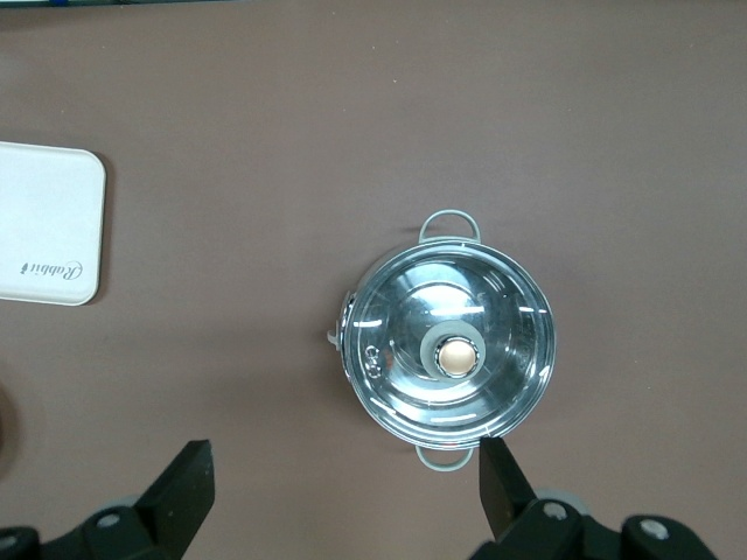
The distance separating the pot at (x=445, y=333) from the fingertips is 32.1 cm.
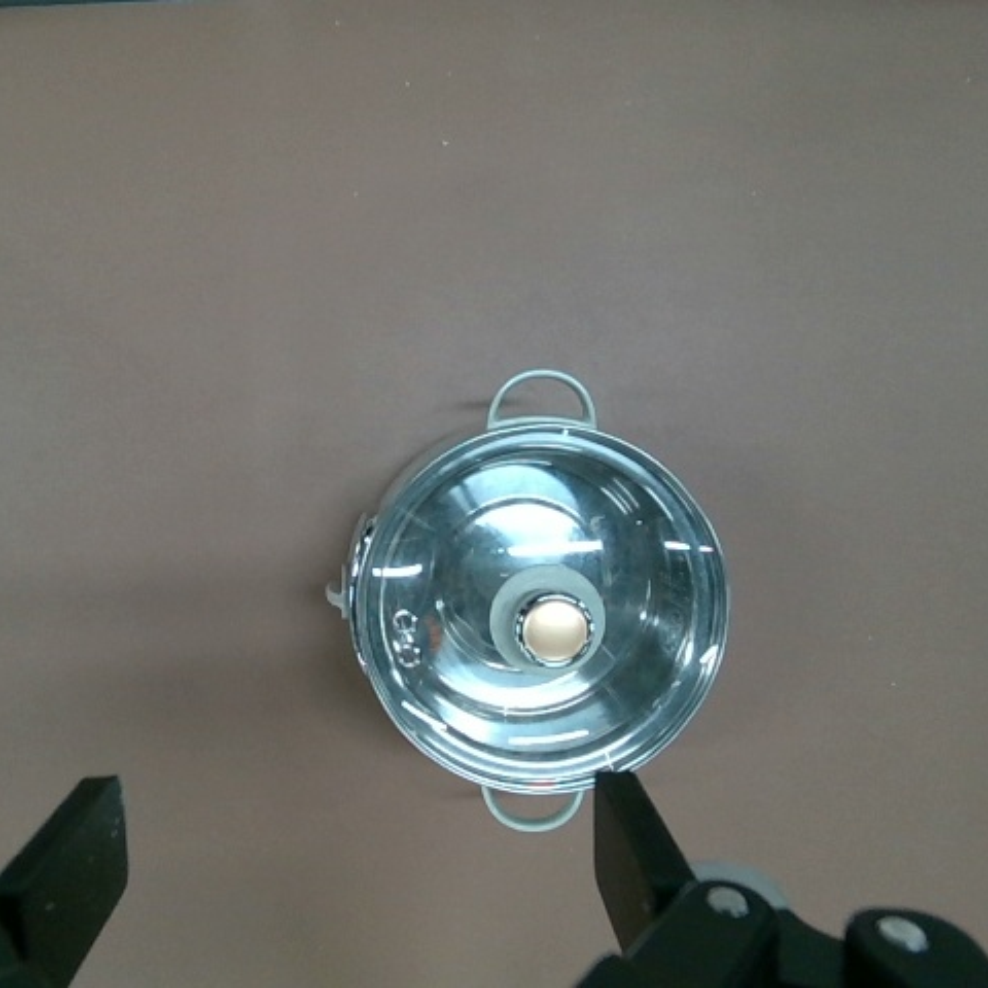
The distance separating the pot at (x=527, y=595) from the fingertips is 31.7 cm.
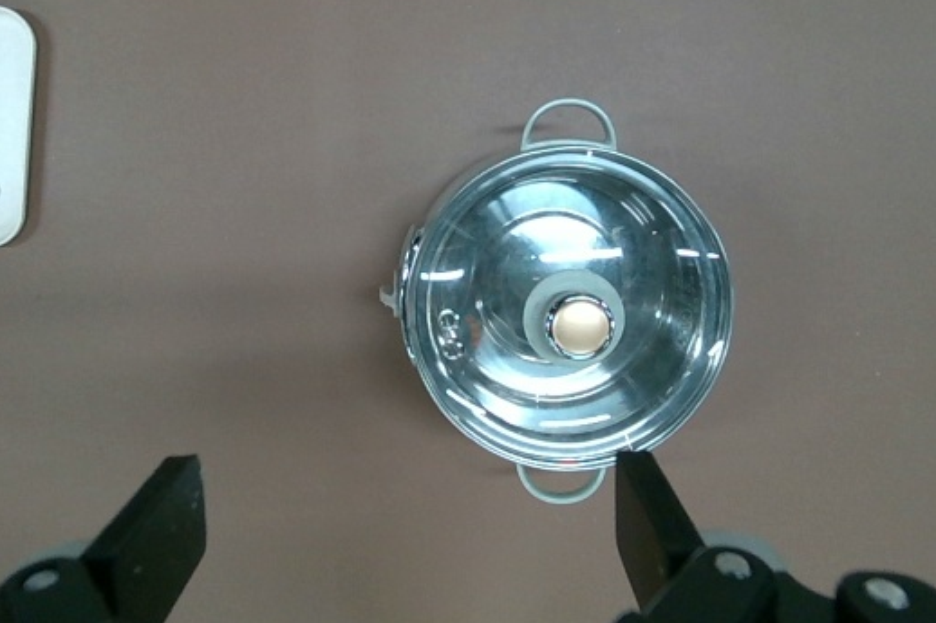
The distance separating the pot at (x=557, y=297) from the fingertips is 31.7 cm.
